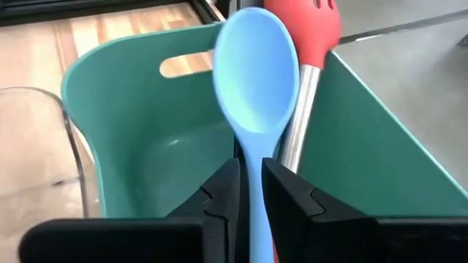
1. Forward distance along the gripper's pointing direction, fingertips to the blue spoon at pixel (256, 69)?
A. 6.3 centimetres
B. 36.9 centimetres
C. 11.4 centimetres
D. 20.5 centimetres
A
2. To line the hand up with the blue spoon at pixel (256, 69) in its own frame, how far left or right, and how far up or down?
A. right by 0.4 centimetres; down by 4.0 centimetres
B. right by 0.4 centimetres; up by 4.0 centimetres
B
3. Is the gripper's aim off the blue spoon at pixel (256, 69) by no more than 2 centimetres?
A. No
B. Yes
A
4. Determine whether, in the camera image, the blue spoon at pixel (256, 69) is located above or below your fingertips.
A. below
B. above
B
